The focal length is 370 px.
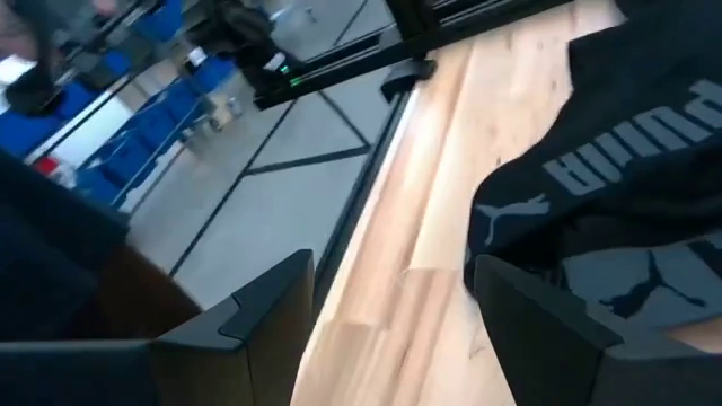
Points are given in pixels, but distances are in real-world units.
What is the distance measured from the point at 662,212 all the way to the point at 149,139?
3363 mm

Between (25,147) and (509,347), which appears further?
(25,147)

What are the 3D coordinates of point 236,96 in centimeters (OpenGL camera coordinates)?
(-122.1, 106.1, -353.9)

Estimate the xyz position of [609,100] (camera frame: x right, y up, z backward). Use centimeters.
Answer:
(12.5, 5.3, -18.3)

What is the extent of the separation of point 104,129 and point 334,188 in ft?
7.311

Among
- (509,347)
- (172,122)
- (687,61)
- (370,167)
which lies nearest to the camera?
(509,347)

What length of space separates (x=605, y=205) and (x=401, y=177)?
0.150 m

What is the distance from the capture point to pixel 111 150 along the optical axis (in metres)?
2.703

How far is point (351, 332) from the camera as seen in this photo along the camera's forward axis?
0.685ft

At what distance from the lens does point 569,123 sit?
188mm

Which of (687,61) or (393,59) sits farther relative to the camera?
(393,59)

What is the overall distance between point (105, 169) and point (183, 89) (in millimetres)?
1031

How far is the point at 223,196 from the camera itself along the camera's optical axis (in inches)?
94.50

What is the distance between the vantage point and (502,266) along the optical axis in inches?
3.76

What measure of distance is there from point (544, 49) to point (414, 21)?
145 millimetres

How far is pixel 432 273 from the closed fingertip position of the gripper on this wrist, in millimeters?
104

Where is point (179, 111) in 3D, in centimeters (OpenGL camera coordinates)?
(-159.2, 82.8, -318.0)

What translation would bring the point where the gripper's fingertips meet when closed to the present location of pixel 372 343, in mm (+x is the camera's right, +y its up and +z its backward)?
(-5, -55, -87)

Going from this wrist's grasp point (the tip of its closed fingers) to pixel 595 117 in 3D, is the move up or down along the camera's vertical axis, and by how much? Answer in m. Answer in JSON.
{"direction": "up", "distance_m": 0.062}

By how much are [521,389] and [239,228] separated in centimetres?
205.4

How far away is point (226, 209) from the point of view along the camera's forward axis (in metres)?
2.254

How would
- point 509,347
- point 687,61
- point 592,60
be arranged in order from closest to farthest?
point 509,347, point 687,61, point 592,60

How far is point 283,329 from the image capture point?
76 mm

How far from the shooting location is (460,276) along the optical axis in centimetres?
19.6

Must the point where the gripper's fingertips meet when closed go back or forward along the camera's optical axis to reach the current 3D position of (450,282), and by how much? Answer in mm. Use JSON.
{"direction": "forward", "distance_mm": 88}

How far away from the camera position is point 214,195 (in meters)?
2.475
